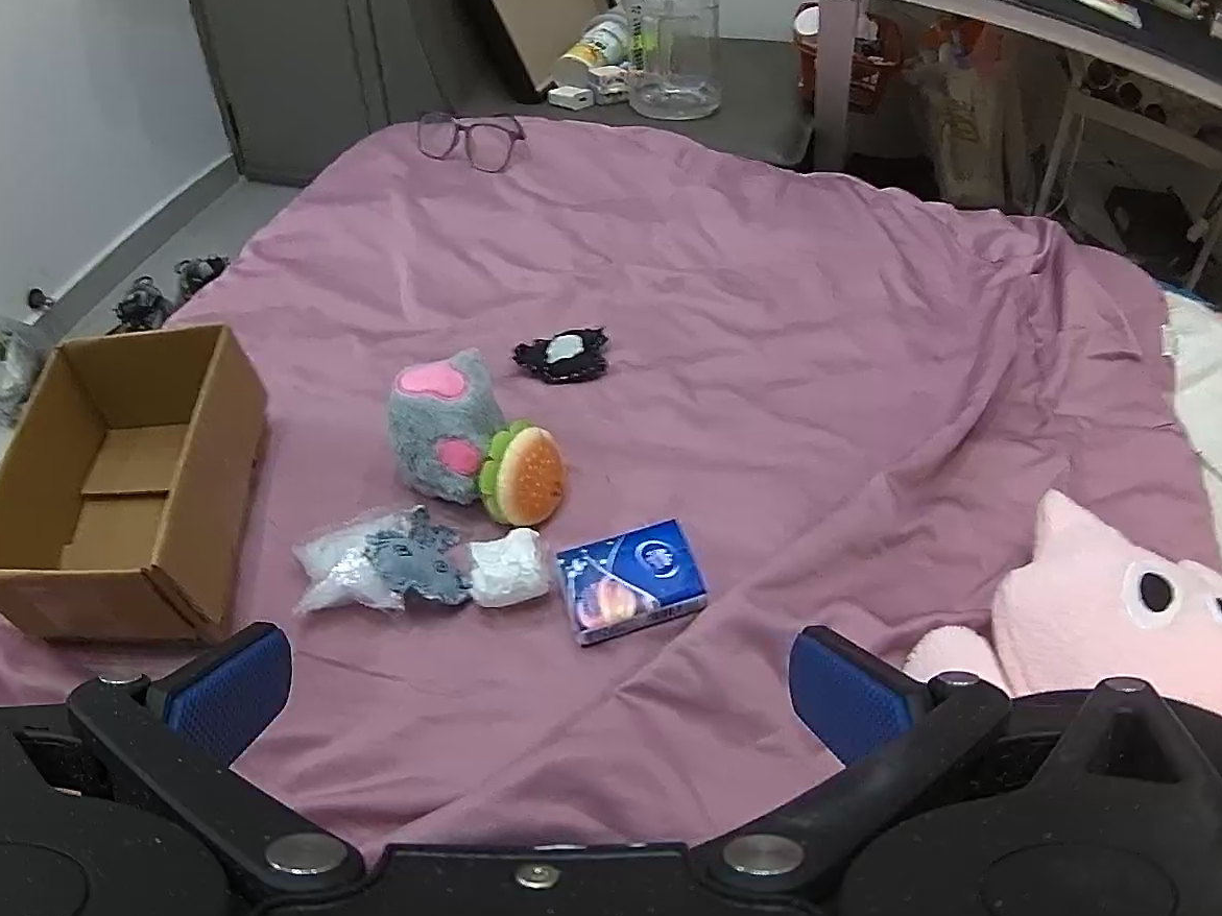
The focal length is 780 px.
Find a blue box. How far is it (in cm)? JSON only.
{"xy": [632, 580], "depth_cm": 40.4}
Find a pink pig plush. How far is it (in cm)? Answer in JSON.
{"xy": [1097, 608], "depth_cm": 31.9}
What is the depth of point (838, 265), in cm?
60.3
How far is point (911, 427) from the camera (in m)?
0.486
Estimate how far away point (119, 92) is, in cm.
138.6
